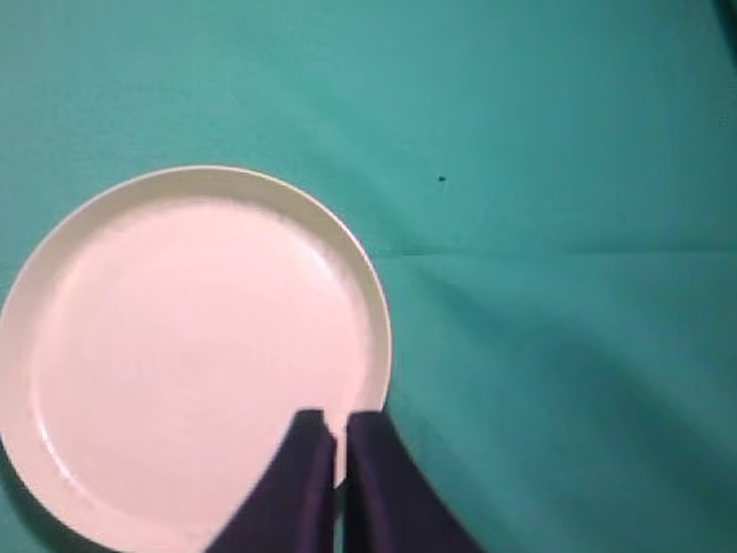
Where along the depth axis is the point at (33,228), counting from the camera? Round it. 42 cm
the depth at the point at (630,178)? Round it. 44 cm
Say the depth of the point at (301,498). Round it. 9 cm
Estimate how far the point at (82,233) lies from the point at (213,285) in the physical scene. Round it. 7 cm
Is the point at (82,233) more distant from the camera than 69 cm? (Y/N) N
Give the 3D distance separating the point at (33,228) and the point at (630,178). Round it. 32 cm
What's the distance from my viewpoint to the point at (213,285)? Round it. 41 cm
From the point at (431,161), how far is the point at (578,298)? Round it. 11 cm
